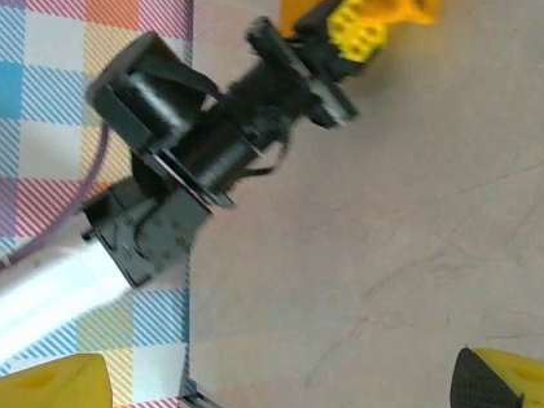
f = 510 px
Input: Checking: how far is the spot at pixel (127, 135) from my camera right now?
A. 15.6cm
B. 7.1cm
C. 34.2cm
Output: C
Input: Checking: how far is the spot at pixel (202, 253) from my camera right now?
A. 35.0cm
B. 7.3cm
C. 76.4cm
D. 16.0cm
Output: C
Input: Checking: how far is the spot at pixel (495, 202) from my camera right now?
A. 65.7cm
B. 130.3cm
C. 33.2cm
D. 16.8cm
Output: C
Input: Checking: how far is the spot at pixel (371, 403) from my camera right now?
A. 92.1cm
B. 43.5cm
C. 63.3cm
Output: B
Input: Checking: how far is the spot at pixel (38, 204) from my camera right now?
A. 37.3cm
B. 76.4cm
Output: B
